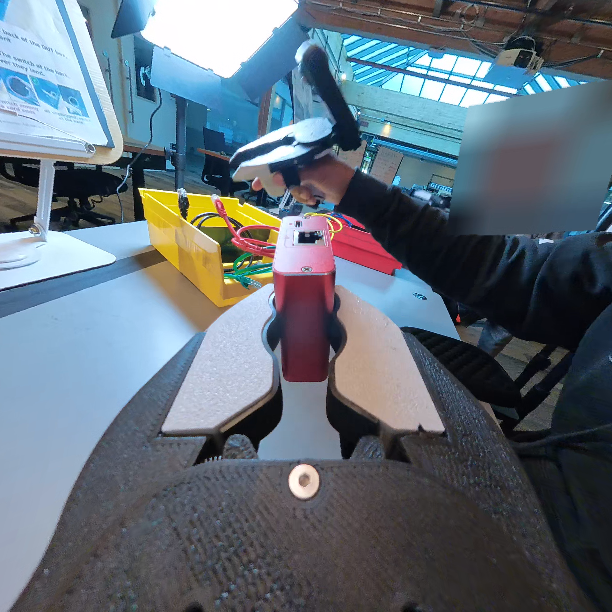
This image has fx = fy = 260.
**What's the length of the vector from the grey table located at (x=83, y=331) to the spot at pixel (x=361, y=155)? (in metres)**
2.60

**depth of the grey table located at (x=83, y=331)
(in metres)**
0.28

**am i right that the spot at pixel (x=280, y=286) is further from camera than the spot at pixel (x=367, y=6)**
Nope.

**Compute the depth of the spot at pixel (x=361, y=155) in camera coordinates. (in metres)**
2.34

